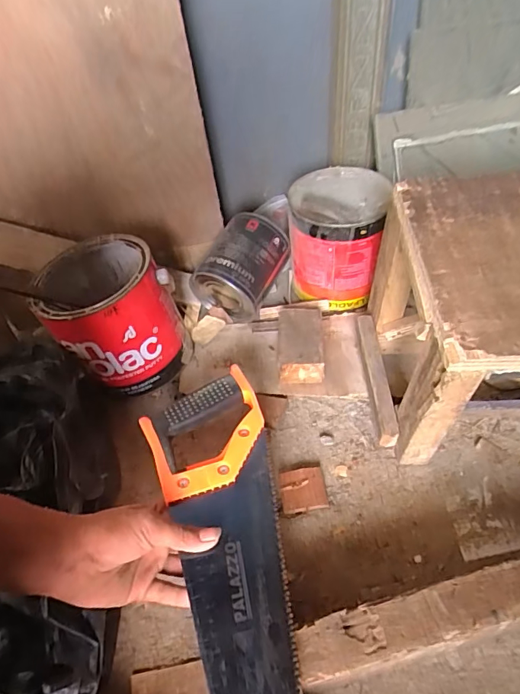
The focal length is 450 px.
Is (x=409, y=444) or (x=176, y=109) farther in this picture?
(x=176, y=109)

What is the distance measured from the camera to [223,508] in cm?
40.5

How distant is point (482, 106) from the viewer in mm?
696

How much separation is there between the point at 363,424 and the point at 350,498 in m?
0.100

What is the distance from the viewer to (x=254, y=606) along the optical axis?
351mm

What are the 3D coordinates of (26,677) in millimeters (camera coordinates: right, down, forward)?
(-186, 263, 359)

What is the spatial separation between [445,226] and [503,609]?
0.322m

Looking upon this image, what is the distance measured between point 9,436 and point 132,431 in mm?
140

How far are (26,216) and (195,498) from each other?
1.593ft

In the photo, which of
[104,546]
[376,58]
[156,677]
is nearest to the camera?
[104,546]

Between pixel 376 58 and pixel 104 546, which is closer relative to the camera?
pixel 104 546

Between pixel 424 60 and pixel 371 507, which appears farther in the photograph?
pixel 424 60

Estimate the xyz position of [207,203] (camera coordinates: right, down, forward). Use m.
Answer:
(-0.076, -0.208, 0.656)

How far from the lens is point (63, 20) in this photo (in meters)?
0.546

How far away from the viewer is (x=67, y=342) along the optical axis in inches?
20.80

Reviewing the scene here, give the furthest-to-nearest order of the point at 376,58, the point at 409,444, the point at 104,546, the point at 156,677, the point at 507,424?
the point at 376,58
the point at 507,424
the point at 409,444
the point at 156,677
the point at 104,546

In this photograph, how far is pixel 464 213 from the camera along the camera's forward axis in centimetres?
42.7

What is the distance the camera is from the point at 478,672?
1.221 feet

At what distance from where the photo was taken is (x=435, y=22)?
0.652m

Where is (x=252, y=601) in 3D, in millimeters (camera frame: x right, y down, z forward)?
(-6, 200, 354)

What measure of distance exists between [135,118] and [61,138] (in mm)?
101

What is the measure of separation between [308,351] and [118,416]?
0.854ft

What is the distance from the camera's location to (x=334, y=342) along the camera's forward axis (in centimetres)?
64.3
